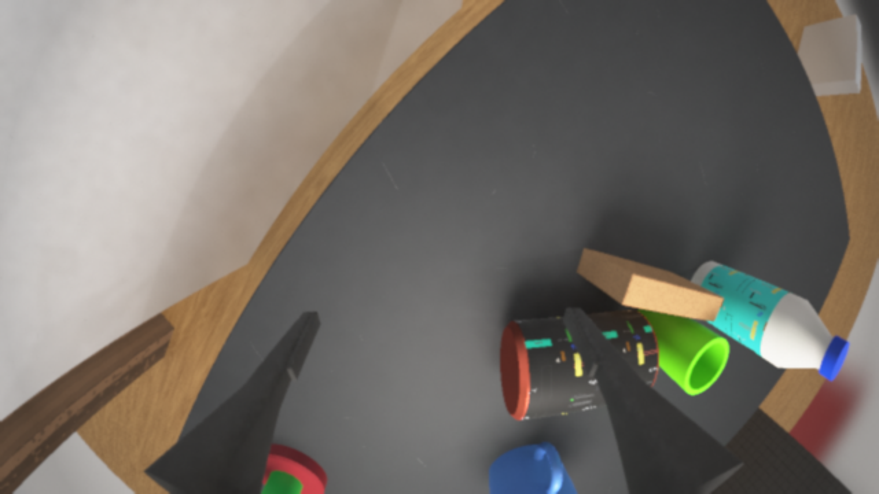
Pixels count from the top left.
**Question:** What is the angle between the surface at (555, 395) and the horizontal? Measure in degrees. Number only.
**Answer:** 2

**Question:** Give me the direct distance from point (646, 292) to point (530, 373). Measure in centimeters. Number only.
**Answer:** 9

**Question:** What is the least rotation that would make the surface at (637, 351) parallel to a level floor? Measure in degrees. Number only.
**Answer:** 36

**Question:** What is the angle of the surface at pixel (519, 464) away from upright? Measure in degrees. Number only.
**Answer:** 5

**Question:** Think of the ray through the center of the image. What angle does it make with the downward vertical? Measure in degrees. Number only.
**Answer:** 12

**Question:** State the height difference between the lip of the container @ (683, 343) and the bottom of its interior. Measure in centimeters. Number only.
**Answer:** 8

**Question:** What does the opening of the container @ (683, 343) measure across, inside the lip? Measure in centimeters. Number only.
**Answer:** 4

